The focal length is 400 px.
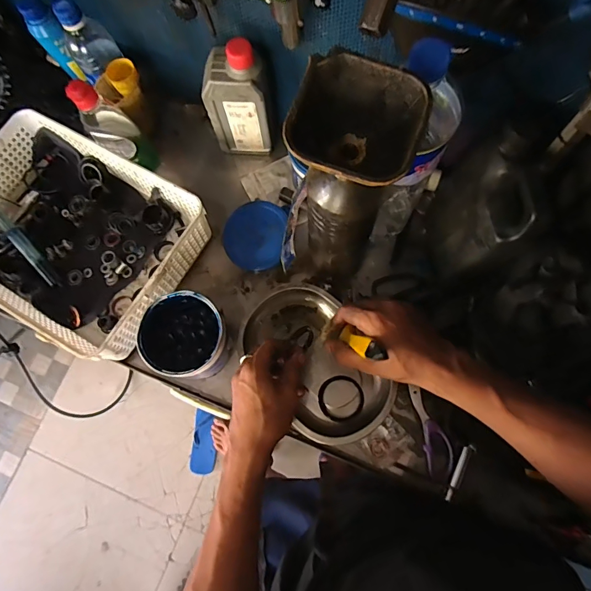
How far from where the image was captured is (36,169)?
2.036ft

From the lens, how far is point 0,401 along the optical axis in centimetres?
138.8

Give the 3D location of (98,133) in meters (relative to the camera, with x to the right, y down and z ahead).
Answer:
(-0.273, -0.224, 0.557)

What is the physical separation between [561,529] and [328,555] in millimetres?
292

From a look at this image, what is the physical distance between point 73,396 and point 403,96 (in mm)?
1433

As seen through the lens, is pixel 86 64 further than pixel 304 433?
Yes

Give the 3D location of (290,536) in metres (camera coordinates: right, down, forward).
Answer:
(-0.007, 0.325, 0.543)

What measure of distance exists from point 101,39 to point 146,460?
122.7cm

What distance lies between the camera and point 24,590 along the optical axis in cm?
127.0

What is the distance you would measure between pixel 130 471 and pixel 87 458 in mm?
154

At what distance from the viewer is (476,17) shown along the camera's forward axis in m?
0.32

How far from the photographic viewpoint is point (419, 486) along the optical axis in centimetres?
50.2

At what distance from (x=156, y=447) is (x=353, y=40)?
4.338 feet

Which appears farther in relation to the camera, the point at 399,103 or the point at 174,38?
the point at 174,38

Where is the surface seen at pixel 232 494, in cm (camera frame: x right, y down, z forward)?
(-6.0, 19.2, 38.8)

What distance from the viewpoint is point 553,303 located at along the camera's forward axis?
1.457 feet

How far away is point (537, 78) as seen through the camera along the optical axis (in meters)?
0.40

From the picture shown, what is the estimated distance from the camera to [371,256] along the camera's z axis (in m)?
0.59

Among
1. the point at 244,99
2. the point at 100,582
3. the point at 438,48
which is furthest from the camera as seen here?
the point at 100,582

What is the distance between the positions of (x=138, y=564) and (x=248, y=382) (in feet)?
3.89

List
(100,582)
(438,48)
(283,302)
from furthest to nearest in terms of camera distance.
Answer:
1. (100,582)
2. (283,302)
3. (438,48)

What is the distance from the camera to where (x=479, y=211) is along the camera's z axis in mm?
444
